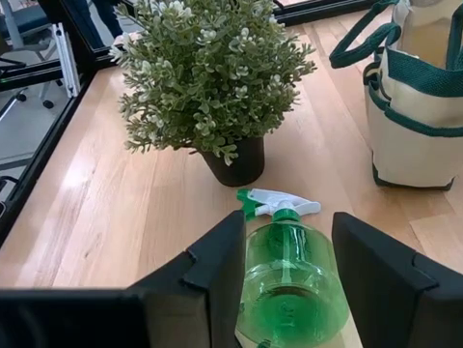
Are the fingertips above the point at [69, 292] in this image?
yes
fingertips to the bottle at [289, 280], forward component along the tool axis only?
2.7 inches
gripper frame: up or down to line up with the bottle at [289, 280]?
down
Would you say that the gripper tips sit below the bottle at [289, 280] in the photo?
no
